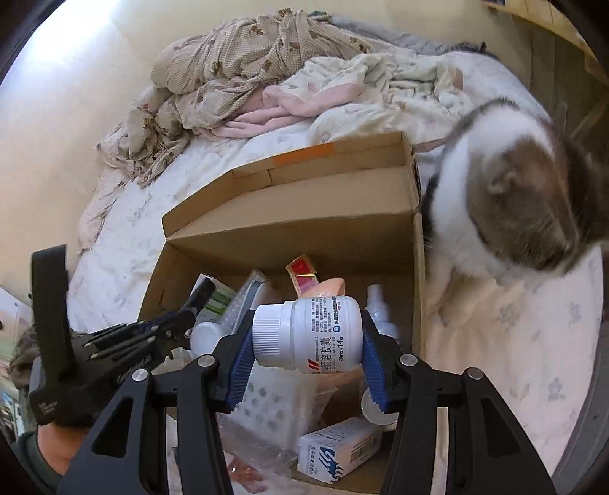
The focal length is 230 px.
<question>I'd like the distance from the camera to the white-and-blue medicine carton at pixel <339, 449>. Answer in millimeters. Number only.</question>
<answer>94</answer>
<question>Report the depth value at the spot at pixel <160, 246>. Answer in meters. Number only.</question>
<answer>0.43</answer>
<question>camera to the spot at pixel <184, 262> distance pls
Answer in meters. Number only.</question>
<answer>0.28</answer>
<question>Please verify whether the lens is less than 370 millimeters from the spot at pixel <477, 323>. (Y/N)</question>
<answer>Y.</answer>
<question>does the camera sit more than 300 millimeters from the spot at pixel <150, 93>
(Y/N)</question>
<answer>Y.</answer>
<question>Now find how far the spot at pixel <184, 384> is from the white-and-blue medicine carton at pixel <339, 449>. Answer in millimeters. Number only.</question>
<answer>94</answer>
